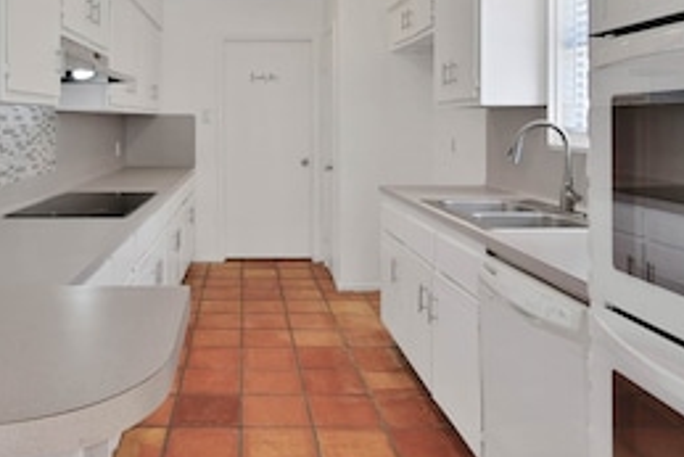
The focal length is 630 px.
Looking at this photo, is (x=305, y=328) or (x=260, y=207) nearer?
(x=305, y=328)

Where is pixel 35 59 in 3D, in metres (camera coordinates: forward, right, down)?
(1.98, -1.08, -0.59)

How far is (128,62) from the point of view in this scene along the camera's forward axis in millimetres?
3632

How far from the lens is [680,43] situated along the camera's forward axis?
108 centimetres

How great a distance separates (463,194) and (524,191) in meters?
0.29

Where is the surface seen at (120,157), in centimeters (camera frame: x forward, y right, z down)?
(511, -194, -62)

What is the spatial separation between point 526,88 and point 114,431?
268 cm

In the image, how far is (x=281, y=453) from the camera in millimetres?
2455

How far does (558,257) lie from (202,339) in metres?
2.31

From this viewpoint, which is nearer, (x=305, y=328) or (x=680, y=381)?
(x=680, y=381)

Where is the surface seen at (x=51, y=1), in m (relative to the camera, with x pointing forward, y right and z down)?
(2.10, -1.10, -0.85)

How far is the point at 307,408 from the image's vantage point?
2.84 m

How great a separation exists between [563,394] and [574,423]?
7cm

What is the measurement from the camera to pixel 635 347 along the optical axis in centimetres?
130

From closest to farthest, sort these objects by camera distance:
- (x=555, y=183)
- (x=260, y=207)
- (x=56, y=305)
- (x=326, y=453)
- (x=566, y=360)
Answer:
(x=56, y=305) < (x=566, y=360) < (x=326, y=453) < (x=555, y=183) < (x=260, y=207)

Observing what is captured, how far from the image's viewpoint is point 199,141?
5.34m

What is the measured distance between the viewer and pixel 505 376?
204 centimetres

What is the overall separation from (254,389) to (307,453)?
57 cm

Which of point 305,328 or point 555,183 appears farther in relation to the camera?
point 305,328

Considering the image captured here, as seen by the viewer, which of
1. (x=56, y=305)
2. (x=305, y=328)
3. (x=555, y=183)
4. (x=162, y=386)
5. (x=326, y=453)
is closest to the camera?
(x=162, y=386)

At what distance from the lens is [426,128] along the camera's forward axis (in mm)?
4758

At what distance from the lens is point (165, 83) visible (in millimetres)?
5177

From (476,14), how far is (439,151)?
61.0 inches
